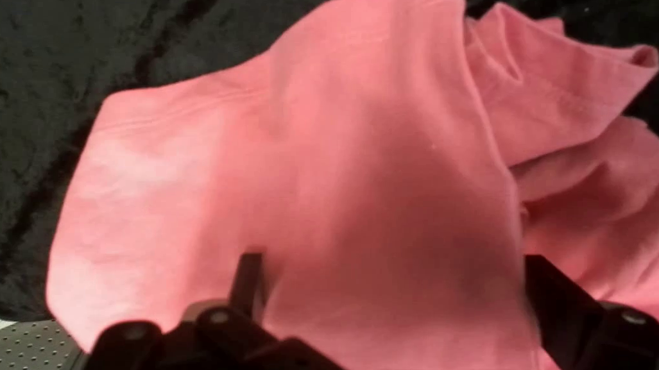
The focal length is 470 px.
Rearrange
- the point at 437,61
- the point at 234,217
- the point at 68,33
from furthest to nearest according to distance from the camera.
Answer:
the point at 68,33, the point at 234,217, the point at 437,61

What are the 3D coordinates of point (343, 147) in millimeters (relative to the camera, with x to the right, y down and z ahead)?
(4, -11, 146)

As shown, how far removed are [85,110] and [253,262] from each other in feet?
0.38

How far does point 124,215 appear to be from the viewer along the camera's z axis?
17.6 centimetres

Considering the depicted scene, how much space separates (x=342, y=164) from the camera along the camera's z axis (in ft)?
0.48

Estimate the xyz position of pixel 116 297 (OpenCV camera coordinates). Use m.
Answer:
(-0.084, 0.044, 0.179)

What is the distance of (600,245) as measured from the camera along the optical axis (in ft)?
0.53

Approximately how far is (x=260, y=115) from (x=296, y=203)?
0.04m

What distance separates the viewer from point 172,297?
6.79 inches

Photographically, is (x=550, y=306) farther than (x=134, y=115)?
No

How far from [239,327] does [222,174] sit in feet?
0.24

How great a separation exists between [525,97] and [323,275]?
80 millimetres

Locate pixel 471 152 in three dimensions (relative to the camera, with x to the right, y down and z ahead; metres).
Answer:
(0.040, -0.009, 0.135)

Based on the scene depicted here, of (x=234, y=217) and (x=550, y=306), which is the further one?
(x=234, y=217)

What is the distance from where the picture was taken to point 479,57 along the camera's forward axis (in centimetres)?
13.7

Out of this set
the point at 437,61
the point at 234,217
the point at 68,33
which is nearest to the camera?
the point at 437,61

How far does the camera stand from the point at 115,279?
0.584ft

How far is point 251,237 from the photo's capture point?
0.16m

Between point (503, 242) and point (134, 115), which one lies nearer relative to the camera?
point (503, 242)

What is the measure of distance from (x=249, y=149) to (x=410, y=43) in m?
0.06

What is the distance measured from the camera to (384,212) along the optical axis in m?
0.14

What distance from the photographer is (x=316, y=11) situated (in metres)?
0.15

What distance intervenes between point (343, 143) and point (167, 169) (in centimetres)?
7.0
